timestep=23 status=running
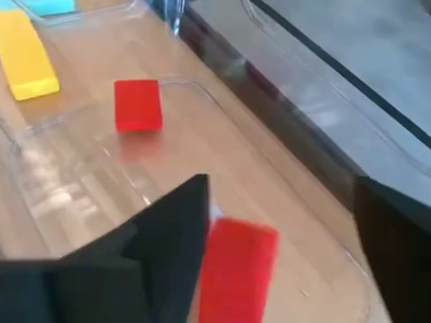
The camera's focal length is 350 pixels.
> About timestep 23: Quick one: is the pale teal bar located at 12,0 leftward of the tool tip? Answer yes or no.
Yes
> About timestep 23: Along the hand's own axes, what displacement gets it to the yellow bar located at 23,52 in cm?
17.7 cm to the left, then 2.3 cm up, then 16.6 cm forward
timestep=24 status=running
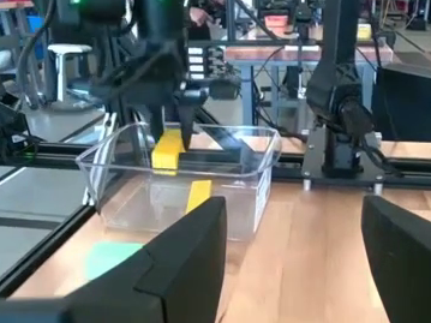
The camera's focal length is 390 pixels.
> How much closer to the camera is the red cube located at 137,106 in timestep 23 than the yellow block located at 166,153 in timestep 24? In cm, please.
27.2 cm
